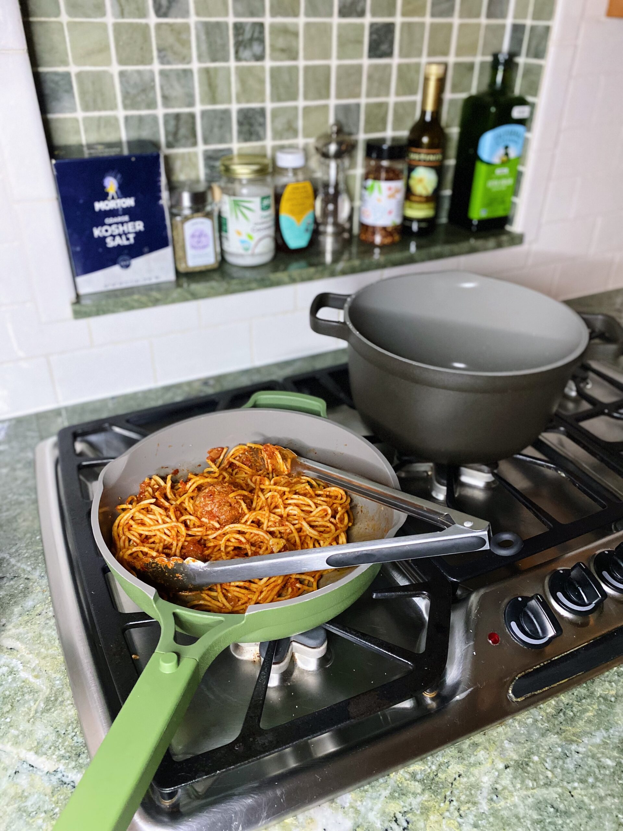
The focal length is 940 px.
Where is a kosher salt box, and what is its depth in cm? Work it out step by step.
Position in the image: (114, 214)
Edges: (99, 144), (129, 284)
Size in pixels = sqrt((129 - 99)**2 + (284 - 144)**2) = 143 px
True size ~ 16.7 cm
Distance from the camera = focal length * true size / size in pixels = 940 * 16.7 / 143 = 109.8 cm
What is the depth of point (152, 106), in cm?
112.7
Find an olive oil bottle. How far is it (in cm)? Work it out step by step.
Position in the image: (488, 150)
Edges: (475, 230), (506, 54)
Size in pixels = sqrt((506 - 475)**2 + (230 - 54)**2) = 179 px
True size ~ 24.7 cm
Distance from the camera = focal length * true size / size in pixels = 940 * 24.7 / 179 = 129.7 cm
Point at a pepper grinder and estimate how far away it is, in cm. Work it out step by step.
Position in the image: (333, 186)
Edges: (333, 246), (336, 121)
Size in pixels = sqrt((336 - 333)**2 + (246 - 121)**2) = 125 px
True size ~ 16.9 cm
Distance from the camera = focal length * true size / size in pixels = 940 * 16.9 / 125 = 127.1 cm
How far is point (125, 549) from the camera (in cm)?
87.4
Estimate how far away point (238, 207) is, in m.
1.170
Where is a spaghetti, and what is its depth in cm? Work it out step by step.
Position in the image: (233, 523)
Edges: (113, 533), (350, 513)
Size in pixels = sqrt((350 - 113)**2 + (533 - 513)**2) = 238 px
True size ~ 23.3 cm
Distance from the camera = focal length * true size / size in pixels = 940 * 23.3 / 238 = 92.0 cm
